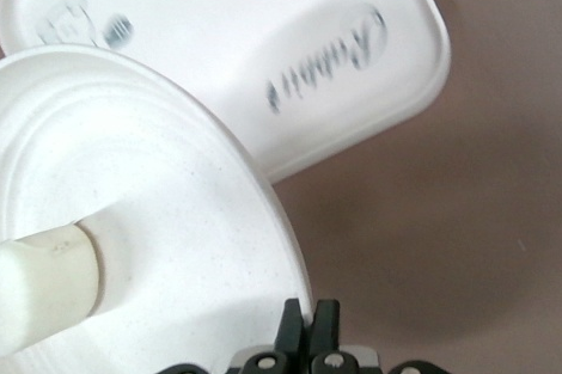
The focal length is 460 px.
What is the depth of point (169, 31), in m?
0.30
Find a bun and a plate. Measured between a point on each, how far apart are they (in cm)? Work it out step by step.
Bun: at (29, 277), depth ≈ 16.8 cm
Plate: at (173, 227), depth ≈ 17.5 cm
Gap across the image ≈ 5.4 cm
Depth gap = 17.5 - 16.8 = 0.7 cm
Distance = √(gap across the image² + depth gap²) = √(5.4² + 0.7²) = 5.4 cm
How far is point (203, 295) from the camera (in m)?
0.18
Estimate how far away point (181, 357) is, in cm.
18.5
